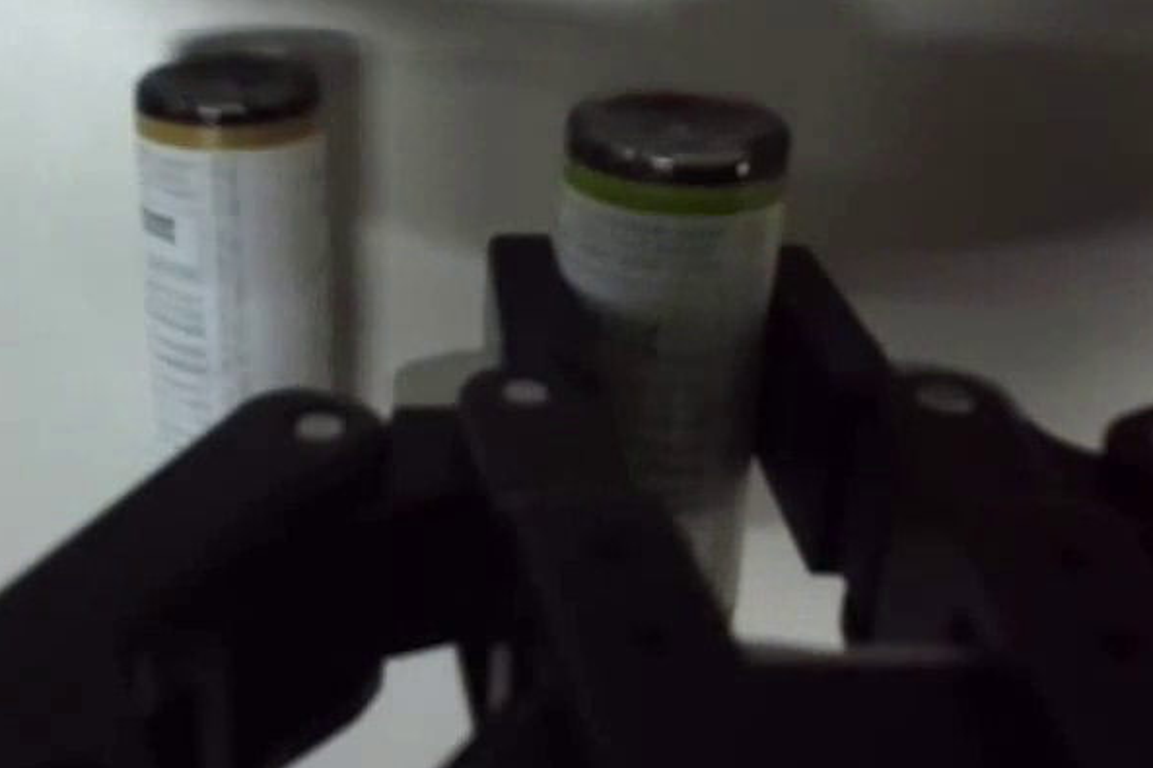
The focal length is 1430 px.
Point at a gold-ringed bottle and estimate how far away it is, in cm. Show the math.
Position in the image: (238, 277)
Endpoints: (144, 253), (332, 238)
Size in pixels = √((332 - 144)² + (253 - 238)²) = 189 px
Real size ≈ 2.4 cm
Distance = focal length × real size / size in pixels = 1430 × 2.4 / 189 = 18.2 cm
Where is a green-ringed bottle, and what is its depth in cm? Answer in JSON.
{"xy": [675, 216], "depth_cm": 15.1}
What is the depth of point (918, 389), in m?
0.129
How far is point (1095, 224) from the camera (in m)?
0.199
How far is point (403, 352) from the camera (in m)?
0.206
